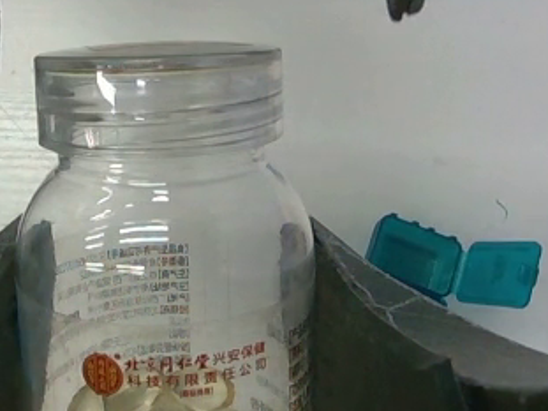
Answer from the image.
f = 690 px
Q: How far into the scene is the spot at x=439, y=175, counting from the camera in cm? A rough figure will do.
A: 35 centimetres
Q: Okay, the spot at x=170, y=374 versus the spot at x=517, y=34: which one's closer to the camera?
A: the spot at x=170, y=374
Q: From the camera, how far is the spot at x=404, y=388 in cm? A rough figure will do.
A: 8 centimetres
